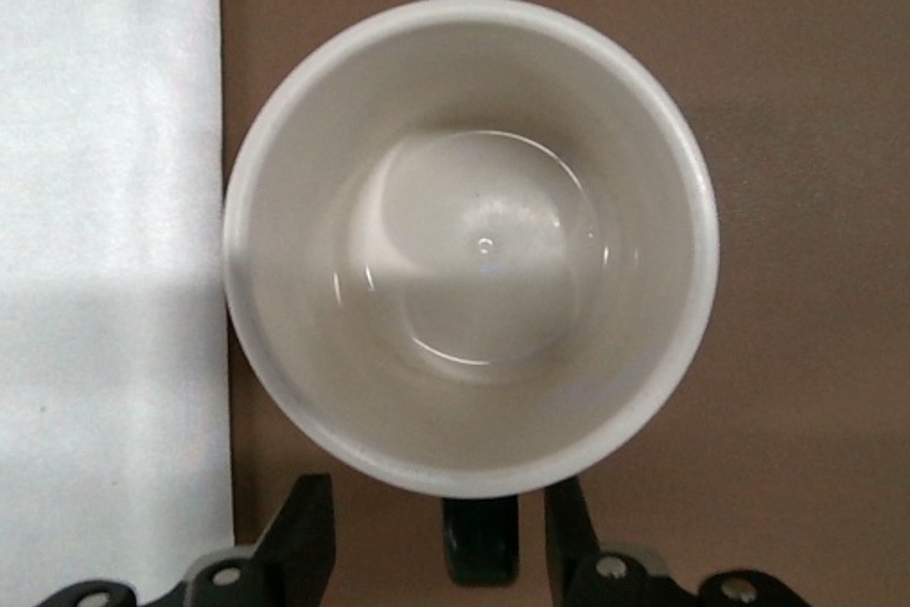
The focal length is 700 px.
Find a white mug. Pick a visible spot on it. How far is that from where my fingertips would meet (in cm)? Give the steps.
Where the fingertips would meet: pixel (437, 505), depth ≈ 16.4 cm
White mug: pixel (472, 221), depth ≈ 21.8 cm
Ahead = object depth - fingertip depth = 21.8 - 16.4 = 5.4 cm
Right of the fingertips ≈ 0.8 cm
Down from the fingertips ≈ -6.9 cm
Straight-line distance = sqrt(ahead^2 + right^2 + down^2) = sqrt(5.4^2 + 0.8^2 + (-6.9)^2) = 8.8 cm
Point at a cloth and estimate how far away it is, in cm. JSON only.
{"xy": [67, 383], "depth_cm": 22.2}
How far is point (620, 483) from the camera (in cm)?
21.8
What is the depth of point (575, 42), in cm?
12.8
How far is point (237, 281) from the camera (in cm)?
13.8
